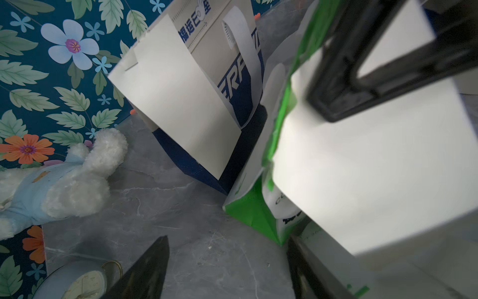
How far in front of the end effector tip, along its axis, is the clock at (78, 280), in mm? 85mm
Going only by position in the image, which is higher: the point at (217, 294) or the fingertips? the fingertips
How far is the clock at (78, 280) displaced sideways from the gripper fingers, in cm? left 23.8cm
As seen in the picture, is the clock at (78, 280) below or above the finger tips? below
